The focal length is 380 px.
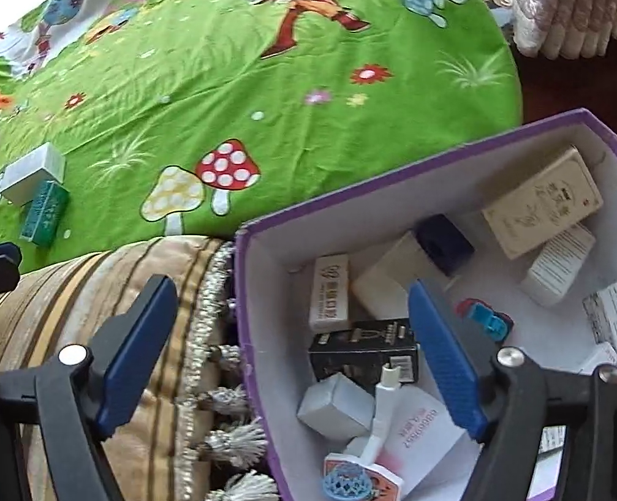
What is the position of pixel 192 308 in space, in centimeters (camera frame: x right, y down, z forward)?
(-7.3, 3.9, 23.1)

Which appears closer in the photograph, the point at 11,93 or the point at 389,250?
the point at 389,250

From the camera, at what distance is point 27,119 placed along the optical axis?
0.45m

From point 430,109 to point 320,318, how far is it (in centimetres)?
18.7

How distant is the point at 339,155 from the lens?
27.8cm

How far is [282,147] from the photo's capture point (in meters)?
0.30

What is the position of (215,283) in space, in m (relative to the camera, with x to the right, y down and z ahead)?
(-0.062, 0.024, 0.250)

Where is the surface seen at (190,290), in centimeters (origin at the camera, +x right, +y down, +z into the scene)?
(-7.6, 2.8, 23.8)

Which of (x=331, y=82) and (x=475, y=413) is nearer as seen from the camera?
(x=475, y=413)

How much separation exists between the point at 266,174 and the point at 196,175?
67mm

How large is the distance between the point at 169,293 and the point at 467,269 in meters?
0.28

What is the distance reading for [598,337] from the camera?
0.26 meters

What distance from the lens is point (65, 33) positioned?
1.772 feet

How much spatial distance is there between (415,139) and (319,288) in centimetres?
14.5

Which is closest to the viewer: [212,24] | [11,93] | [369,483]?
[369,483]

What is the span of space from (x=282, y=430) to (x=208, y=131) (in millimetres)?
258

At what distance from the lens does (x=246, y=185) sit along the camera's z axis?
0.959 feet

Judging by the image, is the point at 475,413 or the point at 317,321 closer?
the point at 475,413

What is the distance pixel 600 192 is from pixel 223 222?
323mm

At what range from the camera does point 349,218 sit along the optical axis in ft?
0.96

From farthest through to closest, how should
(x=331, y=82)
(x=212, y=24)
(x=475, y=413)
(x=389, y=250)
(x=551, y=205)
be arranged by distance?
(x=212, y=24) → (x=389, y=250) → (x=331, y=82) → (x=551, y=205) → (x=475, y=413)

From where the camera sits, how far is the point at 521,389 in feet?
0.23

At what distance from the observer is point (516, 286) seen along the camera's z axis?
30.6 cm
